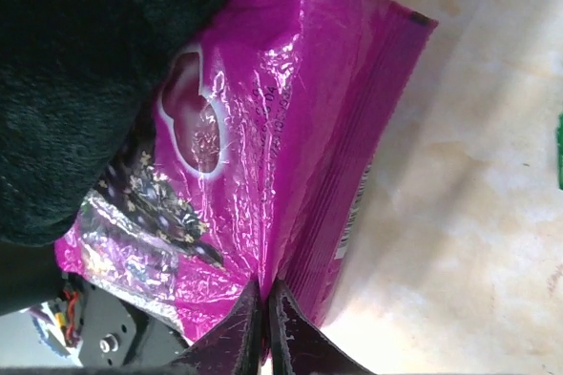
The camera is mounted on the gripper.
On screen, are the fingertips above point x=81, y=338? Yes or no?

Yes

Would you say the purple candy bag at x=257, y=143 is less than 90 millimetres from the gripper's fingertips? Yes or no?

Yes

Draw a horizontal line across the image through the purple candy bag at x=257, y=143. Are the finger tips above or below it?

Below

